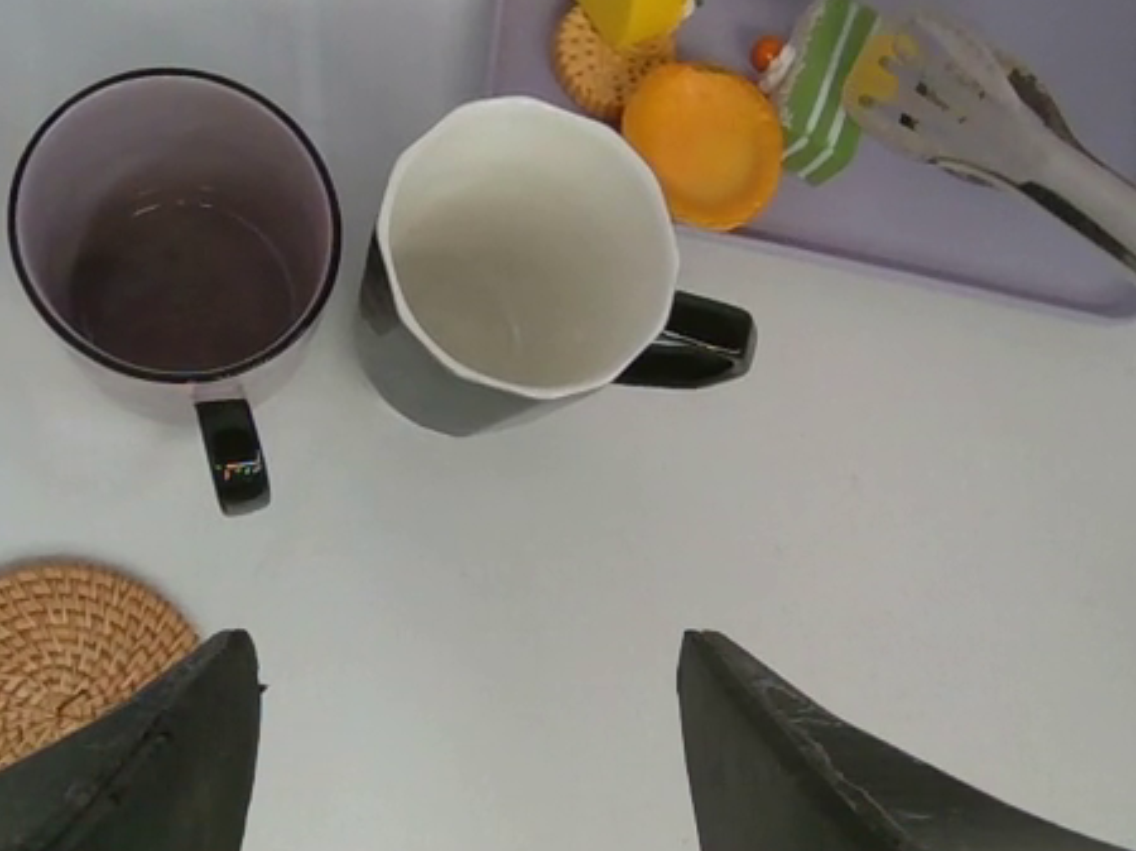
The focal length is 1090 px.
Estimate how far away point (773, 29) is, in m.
0.44
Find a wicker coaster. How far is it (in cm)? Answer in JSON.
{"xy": [54, 640], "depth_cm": 35.5}
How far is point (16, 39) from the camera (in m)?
0.37
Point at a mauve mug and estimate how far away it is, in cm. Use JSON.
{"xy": [172, 210], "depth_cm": 36.9}
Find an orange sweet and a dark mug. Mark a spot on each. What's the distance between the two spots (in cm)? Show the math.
Orange sweet: at (700, 117), depth ≈ 39.8 cm
Dark mug: at (531, 311), depth ≈ 36.9 cm
Offset in the image plane ≈ 10.0 cm
Depth offset = 39.8 − 36.9 = 2.9 cm
Total distance = √(offset in the image plane² + depth offset²) = √(10.0² + 2.9²) = 10.4 cm
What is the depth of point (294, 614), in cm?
37.7
